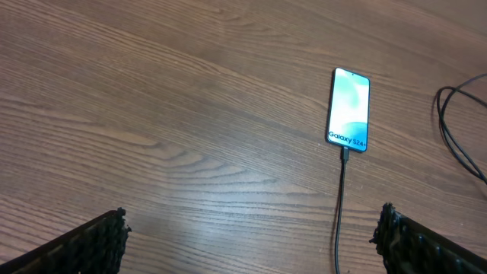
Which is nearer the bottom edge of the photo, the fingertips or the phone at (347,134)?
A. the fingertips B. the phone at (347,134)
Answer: A. the fingertips
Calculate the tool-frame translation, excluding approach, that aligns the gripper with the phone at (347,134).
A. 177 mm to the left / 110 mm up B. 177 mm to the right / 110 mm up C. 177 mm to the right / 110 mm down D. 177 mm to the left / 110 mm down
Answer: C. 177 mm to the right / 110 mm down
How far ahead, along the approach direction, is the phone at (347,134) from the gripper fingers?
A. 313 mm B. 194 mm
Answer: A. 313 mm
